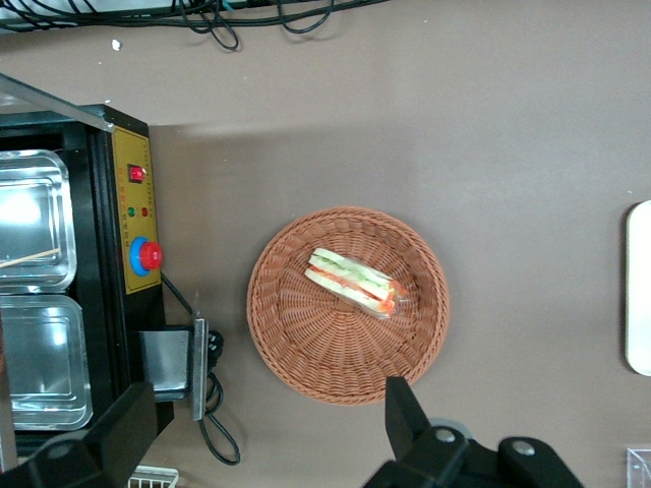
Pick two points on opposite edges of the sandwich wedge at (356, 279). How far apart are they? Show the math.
Real span: about 4.9 cm
Opposite edges: (347, 298), (364, 266)
Span in the image = sqrt((364 - 347)^2 + (298 - 266)^2) = 36 px
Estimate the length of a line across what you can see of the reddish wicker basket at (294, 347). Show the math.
Real span: about 29.5 cm
Opposite edges: (257, 350), (438, 260)
Span in the image = sqrt((438 - 257)^2 + (350 - 260)^2) = 202 px
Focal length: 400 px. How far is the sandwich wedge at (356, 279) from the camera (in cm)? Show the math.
Distance from the camera = focal length * real span / span in the image = 400 * 4.9 / 36 = 54.4 cm
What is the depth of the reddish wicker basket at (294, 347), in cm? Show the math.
Distance from the camera = focal length * real span / span in the image = 400 * 29.5 / 202 = 58.4 cm
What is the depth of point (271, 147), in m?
0.618
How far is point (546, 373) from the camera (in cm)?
61.3
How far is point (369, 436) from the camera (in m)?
0.643
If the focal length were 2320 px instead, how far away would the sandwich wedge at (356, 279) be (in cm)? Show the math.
Distance from the camera = focal length * real span / span in the image = 2320 * 4.9 / 36 = 315.8 cm
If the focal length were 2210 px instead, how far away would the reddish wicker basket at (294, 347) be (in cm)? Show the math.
Distance from the camera = focal length * real span / span in the image = 2210 * 29.5 / 202 = 322.7 cm
